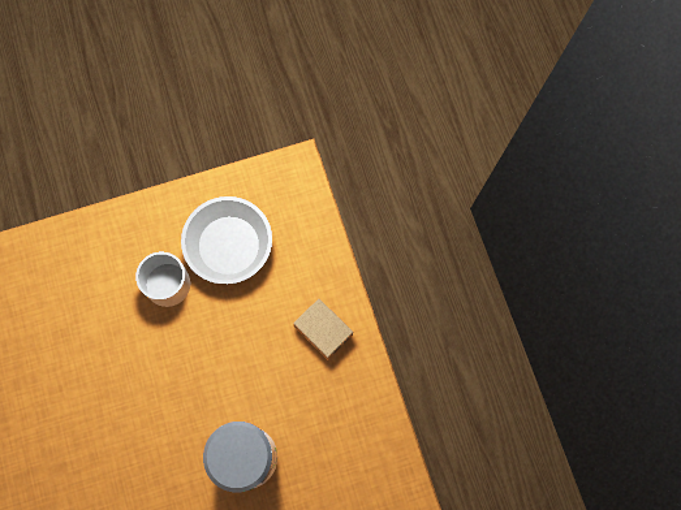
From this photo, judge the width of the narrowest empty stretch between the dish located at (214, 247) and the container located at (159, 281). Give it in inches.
0.2
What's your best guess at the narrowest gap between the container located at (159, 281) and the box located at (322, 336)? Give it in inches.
5.0
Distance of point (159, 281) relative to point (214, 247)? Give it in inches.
2.9
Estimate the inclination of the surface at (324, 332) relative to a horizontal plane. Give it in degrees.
0
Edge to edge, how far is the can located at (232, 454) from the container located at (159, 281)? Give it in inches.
6.2
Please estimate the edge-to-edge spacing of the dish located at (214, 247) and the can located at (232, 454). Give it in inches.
6.2
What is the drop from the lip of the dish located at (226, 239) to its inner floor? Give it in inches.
1.0
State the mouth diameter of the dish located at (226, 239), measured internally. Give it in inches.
3.7
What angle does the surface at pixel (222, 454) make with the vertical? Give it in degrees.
90
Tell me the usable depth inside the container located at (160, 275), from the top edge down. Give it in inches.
1.7
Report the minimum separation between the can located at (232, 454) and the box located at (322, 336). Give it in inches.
4.1
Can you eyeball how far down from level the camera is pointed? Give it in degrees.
75
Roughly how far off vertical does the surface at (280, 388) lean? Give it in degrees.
90
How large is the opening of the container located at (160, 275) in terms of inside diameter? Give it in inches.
1.9
